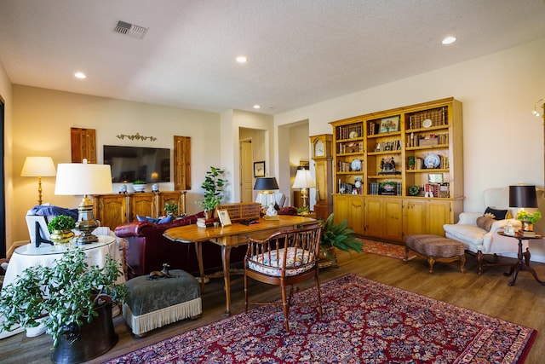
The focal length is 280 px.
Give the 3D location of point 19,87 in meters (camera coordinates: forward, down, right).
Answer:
(5.17, -1.75, -4.70)

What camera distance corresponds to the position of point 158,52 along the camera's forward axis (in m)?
3.88

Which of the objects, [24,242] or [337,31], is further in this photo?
[24,242]

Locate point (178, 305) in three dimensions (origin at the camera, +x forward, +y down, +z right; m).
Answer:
(2.32, 1.03, -0.78)

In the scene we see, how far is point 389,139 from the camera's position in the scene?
17.7 feet

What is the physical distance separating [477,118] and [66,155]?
7.51 m

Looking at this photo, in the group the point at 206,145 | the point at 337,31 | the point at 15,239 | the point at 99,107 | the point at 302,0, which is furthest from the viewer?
the point at 206,145

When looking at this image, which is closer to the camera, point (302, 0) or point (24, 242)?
point (302, 0)

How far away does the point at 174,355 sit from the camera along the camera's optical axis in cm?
192

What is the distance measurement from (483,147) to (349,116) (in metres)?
2.55

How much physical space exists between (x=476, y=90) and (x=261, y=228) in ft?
13.6

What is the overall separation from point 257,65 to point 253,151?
430 cm

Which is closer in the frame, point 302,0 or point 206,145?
point 302,0

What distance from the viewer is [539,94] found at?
3811mm

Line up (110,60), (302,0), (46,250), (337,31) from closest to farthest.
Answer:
(46,250) → (302,0) → (337,31) → (110,60)

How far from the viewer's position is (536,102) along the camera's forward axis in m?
3.82

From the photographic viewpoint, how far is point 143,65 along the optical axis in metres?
4.31

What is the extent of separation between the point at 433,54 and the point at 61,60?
5440 mm

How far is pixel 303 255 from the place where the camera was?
2.36 m

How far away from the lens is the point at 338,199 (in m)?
5.89

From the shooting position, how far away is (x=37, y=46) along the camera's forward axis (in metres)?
3.63

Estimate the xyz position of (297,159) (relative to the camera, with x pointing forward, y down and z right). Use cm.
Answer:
(955, -76, 86)

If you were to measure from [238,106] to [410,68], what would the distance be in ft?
13.0
